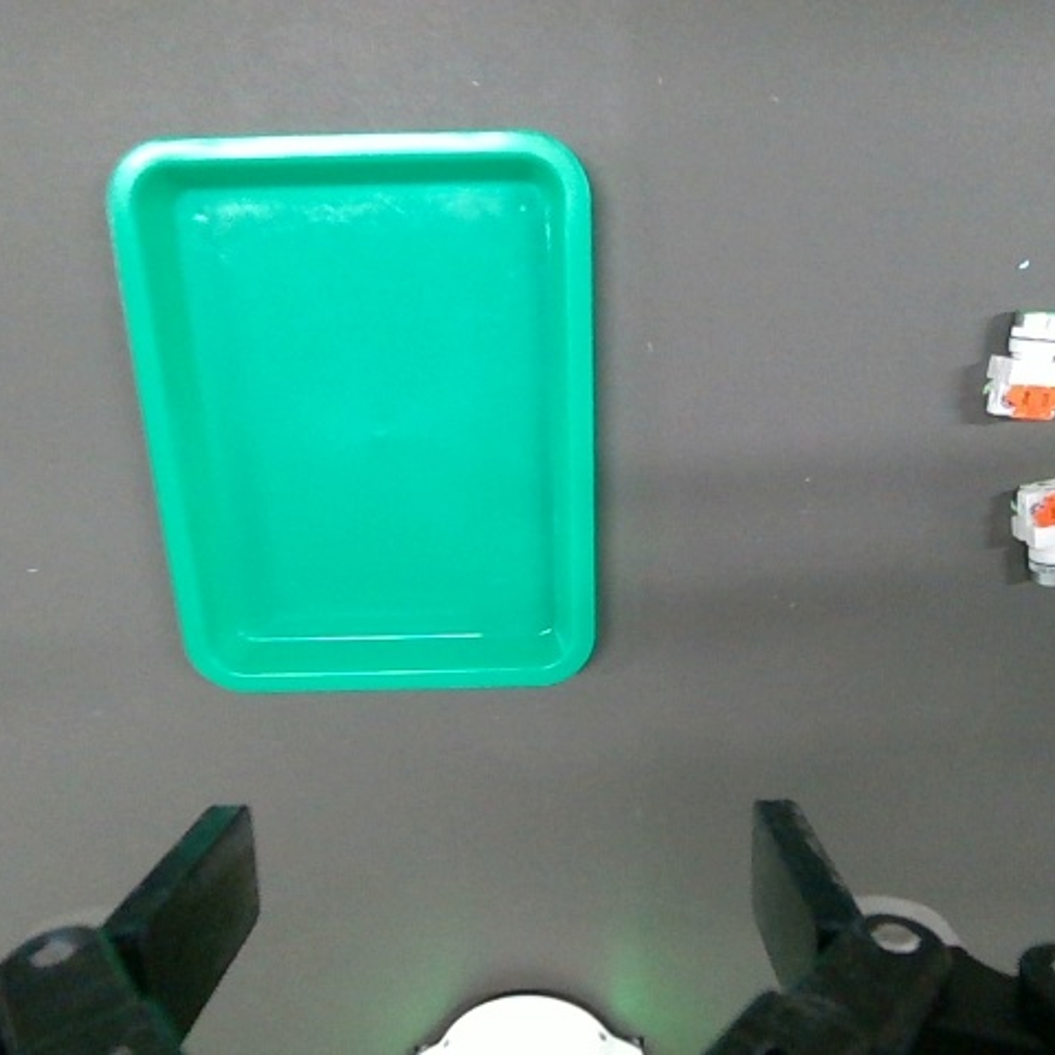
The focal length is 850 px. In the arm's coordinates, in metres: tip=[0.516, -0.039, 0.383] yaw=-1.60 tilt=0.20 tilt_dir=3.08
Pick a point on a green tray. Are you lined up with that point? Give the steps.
Green tray: at (361, 308)
Where the gripper would land: (546, 461)
Gap right in the picture ≈ -0.108 m
Gap up in the picture ≈ 0.095 m
Picture right, in the arm's axes = (cos(yaw), sin(yaw)) = (cos(-1.60), sin(-1.60)) = (-0.029, -1.000)
Picture up, in the arm's axes = (-sin(yaw), cos(yaw)) = (1.000, -0.029)
Move = gap right × picture right + gap up × picture up = -0.108 × (-0.029, -1.000) + 0.095 × (1.000, -0.029) = (0.098, 0.105) m
New position = tip + move = (0.516, -0.039) + (0.098, 0.105) = (0.614, 0.066) m
Distance to move = √(0.098² + 0.105²) = 0.144 m
Lined up (within 0.02 m)? 0.144 ≥ 0.02, so no
